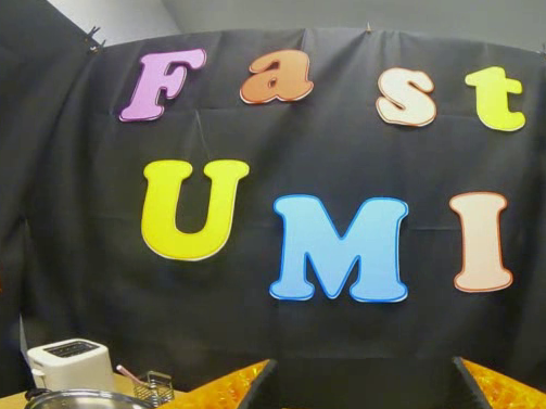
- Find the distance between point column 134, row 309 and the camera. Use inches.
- 36.8in
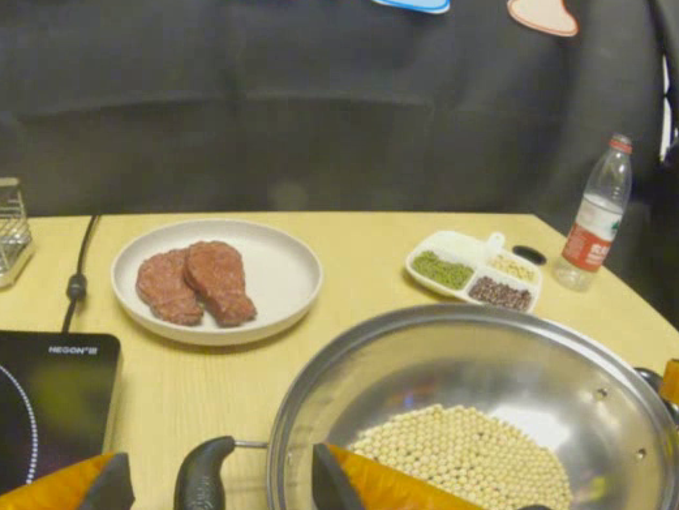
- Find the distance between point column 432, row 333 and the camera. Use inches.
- 11.6in
